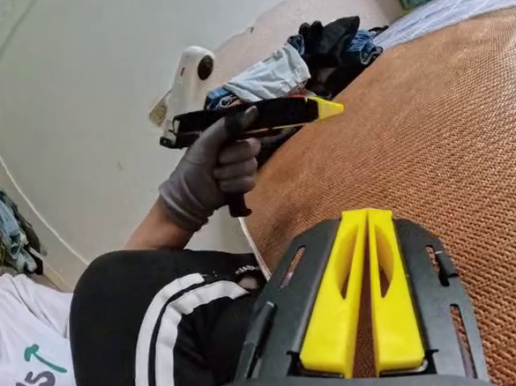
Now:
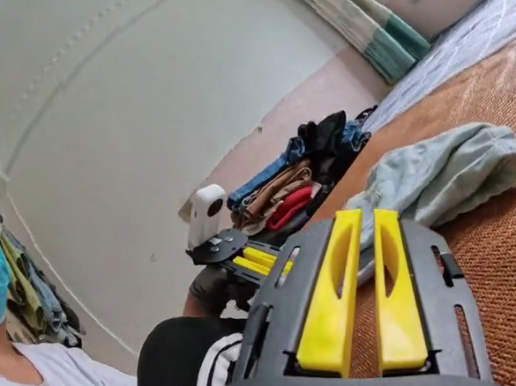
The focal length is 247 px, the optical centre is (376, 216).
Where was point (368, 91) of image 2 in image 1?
[380, 9]
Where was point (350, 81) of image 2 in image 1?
out of view
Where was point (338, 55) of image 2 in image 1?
out of view
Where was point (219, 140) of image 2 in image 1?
[204, 37]
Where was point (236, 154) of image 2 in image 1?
[221, 54]
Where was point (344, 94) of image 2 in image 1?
[354, 6]
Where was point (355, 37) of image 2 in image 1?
out of view
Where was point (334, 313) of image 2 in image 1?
moved
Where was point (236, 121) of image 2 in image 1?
[227, 18]
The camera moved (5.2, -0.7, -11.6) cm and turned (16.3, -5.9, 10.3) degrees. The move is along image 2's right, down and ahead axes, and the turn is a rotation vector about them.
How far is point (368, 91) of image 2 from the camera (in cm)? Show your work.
Same point in image 1: (380, 9)
Lens distortion: too large to triangulate
Depth by eye ≈ 232.1 cm
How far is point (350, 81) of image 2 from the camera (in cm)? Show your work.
Same point in image 1: out of view, so can't triangulate
Depth by eye ≈ 223.2 cm
